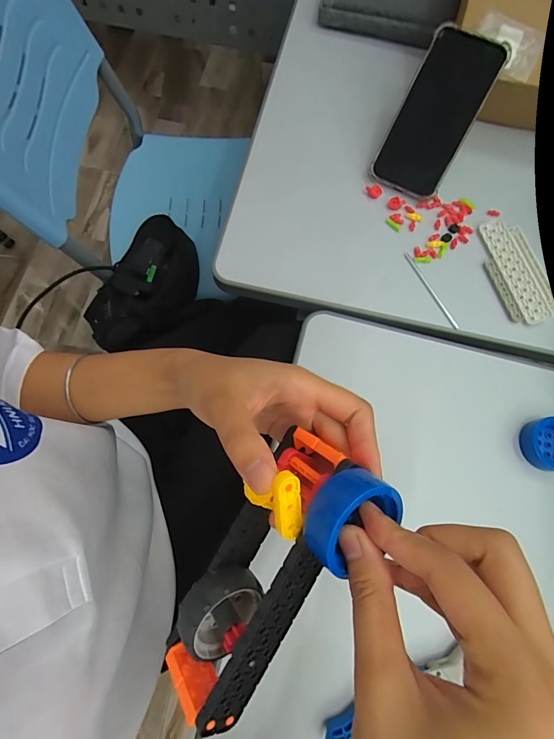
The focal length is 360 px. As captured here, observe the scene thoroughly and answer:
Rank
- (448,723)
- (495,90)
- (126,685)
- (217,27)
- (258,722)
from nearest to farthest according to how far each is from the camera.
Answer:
(448,723) < (126,685) < (258,722) < (495,90) < (217,27)

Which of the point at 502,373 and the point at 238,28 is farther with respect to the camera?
the point at 238,28

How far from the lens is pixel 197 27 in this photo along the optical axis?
40.55 inches

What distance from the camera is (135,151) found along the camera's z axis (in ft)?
2.549

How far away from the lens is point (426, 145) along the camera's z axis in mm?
413

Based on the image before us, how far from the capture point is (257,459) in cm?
17.5

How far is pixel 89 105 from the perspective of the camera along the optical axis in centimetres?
66.9

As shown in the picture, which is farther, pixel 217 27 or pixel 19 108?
pixel 217 27

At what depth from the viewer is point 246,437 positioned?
179mm

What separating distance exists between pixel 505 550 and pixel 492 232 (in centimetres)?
37.7

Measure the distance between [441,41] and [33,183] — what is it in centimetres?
53.8

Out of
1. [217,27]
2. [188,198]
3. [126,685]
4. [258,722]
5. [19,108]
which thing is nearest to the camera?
[126,685]

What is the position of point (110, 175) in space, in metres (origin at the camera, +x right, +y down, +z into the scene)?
(-0.559, -0.649, 1.206)

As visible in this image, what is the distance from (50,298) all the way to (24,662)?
101.0 cm

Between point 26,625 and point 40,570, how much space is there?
0.025 metres

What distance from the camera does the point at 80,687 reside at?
18.3 cm

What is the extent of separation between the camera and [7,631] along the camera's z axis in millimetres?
168

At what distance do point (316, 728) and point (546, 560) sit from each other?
0.243 metres

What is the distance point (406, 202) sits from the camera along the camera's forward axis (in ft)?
1.377

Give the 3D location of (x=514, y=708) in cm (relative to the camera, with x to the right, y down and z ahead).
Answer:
(7.2, 10.3, 10.8)

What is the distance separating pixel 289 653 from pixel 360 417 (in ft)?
0.750

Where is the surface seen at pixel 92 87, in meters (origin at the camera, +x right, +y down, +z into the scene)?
(-0.337, -0.514, 0.659)

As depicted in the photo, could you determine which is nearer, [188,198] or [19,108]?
[19,108]
